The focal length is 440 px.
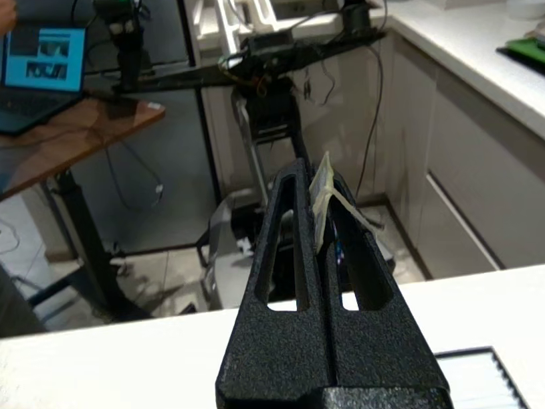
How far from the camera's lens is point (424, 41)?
3.958 ft

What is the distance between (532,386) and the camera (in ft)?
1.22

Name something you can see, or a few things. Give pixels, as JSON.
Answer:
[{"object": "tea bag", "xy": [321, 195]}]

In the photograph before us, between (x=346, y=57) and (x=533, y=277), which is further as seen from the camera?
(x=346, y=57)

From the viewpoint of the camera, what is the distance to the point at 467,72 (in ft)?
3.30

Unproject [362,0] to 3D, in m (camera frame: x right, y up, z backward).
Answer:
(0.261, 0.593, -1.260)

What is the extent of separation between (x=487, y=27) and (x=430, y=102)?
0.25 meters

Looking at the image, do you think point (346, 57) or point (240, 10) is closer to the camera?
point (240, 10)

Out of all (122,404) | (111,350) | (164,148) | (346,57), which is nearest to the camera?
(122,404)

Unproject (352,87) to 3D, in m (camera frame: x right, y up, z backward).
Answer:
(0.290, 0.420, -1.566)

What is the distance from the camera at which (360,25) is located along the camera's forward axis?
51.25 inches

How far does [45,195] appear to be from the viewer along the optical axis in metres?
1.67

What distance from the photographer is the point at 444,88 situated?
1.18 metres

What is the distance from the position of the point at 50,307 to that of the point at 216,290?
77.0cm

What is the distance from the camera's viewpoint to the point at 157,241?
191.9 cm

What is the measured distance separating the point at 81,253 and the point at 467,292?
124.7 cm

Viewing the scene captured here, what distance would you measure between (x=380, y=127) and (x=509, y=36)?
623 mm

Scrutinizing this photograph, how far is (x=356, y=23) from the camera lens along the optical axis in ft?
4.26
